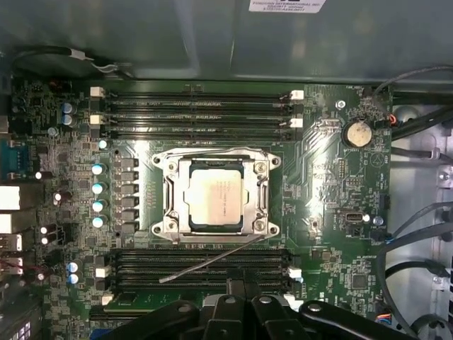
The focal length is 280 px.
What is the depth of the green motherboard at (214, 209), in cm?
23.2
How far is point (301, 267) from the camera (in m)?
0.235
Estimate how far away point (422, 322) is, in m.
0.232
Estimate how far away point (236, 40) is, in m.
0.154
